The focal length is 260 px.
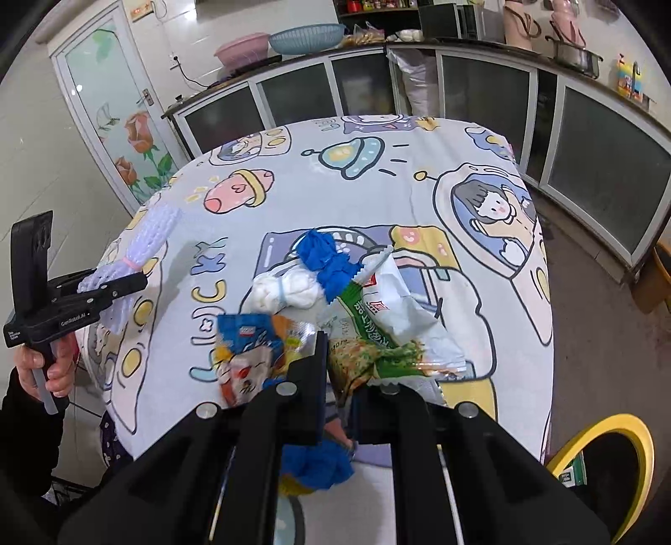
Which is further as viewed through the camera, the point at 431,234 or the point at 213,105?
the point at 213,105

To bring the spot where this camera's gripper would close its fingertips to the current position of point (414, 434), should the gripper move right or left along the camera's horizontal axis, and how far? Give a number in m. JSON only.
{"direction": "right", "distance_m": 0.020}

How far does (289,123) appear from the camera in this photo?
1.36 meters

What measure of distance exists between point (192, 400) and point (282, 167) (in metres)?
0.43

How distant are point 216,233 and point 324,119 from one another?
460 mm

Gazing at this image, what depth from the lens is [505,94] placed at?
0.77 meters

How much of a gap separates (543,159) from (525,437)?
122.1cm

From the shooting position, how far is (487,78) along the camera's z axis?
801mm

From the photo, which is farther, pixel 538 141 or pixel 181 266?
pixel 538 141

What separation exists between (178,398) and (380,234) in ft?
0.98

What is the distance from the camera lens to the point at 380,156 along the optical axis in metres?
0.43

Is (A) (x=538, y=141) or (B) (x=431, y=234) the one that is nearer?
(B) (x=431, y=234)

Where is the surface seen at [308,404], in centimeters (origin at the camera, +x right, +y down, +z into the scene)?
(-0.9, 4.2, 7.4)

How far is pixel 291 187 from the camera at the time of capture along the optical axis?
1.362 ft

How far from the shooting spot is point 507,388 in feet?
0.54

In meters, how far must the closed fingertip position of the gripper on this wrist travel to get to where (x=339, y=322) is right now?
0.01

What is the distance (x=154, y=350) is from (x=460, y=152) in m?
0.57

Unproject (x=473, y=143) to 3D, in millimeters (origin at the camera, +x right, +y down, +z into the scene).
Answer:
(278, -261, 418)

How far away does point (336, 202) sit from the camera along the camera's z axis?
0.36 m

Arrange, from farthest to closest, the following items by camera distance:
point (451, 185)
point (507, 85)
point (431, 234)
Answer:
point (507, 85)
point (451, 185)
point (431, 234)

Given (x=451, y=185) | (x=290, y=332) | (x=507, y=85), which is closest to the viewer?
(x=290, y=332)

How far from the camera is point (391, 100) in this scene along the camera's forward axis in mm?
1526

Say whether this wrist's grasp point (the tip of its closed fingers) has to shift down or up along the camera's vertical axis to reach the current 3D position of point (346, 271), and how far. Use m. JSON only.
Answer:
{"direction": "up", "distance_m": 0.038}

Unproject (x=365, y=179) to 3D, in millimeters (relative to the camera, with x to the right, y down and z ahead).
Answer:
(47, -147, 388)

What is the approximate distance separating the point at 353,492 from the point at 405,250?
0.24 meters

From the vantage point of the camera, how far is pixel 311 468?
0.12 meters

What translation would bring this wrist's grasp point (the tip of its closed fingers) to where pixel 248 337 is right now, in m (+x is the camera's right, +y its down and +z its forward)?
(-0.066, 0.011, 0.051)
